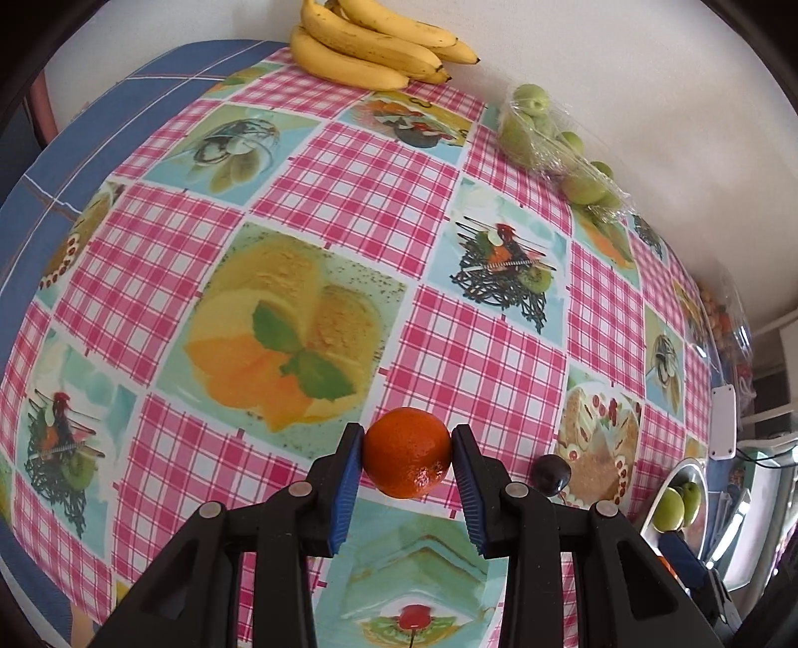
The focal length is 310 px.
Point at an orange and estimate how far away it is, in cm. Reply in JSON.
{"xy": [405, 446], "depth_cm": 10.2}
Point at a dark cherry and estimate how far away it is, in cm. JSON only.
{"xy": [549, 475], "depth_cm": 15.8}
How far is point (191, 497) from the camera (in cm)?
11.5
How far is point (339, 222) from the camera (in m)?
0.18
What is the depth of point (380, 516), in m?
0.14
